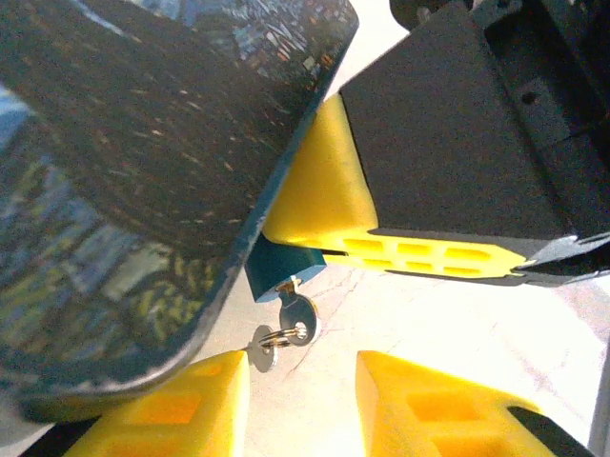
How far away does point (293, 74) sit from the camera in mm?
86

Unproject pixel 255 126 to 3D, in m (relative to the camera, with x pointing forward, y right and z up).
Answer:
(0.076, -0.009, 0.021)

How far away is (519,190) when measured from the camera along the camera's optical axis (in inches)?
2.66

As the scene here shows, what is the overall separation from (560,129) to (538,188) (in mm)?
17

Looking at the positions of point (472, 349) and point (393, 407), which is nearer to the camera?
point (393, 407)

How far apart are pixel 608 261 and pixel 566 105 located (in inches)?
1.58

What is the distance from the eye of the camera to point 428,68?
8.0 centimetres

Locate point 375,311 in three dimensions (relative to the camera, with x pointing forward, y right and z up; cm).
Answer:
(18.7, 3.8, -4.1)

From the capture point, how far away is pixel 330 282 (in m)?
0.180

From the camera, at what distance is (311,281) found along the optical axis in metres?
0.174

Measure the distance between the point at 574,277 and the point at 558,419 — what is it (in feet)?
0.633

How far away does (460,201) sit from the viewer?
7.1 centimetres

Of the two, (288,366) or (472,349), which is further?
(472,349)

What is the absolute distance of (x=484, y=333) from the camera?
0.225m

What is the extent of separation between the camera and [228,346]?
0.463 feet

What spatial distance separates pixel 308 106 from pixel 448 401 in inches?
2.70

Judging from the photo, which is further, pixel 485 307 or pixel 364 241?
pixel 485 307
